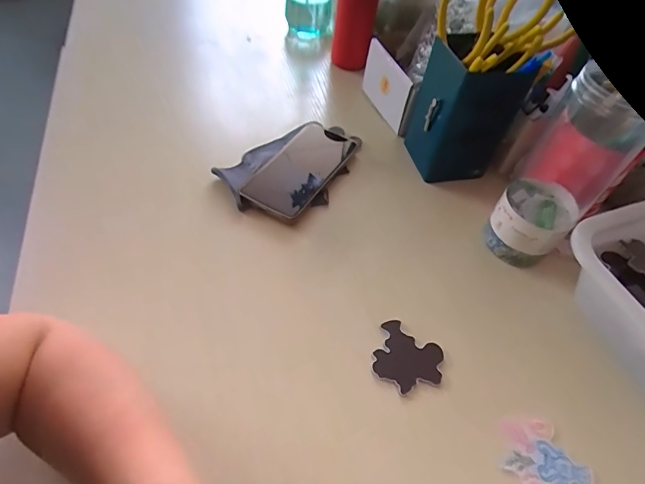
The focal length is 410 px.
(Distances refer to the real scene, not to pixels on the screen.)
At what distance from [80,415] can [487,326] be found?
34.7cm

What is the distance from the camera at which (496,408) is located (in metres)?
0.352

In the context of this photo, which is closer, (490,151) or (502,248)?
(502,248)

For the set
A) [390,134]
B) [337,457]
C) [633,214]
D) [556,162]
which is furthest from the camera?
[390,134]

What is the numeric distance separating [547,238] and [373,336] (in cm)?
20.6

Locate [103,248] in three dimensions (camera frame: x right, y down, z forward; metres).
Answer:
(-0.430, 0.012, 0.801)

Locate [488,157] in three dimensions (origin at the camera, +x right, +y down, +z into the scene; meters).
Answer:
(0.214, -0.109, 0.526)

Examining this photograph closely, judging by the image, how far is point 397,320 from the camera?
15.51 inches

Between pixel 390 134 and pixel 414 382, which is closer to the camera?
pixel 414 382

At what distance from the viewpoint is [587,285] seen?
401 millimetres

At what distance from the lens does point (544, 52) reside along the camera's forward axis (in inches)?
16.98

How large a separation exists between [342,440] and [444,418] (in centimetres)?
8.9

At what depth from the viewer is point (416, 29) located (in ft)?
2.116

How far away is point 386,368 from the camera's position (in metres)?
0.363

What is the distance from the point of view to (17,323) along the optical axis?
0.878 ft

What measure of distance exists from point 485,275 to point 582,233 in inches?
3.94

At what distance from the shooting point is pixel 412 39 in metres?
0.657

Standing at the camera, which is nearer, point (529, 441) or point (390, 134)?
point (529, 441)

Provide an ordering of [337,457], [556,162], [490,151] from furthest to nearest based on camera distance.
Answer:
[490,151] → [556,162] → [337,457]

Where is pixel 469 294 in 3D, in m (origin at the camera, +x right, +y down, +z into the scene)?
(0.153, 0.055, 0.426)

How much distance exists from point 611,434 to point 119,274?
0.827 metres

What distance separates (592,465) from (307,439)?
23.1cm

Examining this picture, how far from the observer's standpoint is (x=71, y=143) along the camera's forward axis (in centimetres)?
63.8
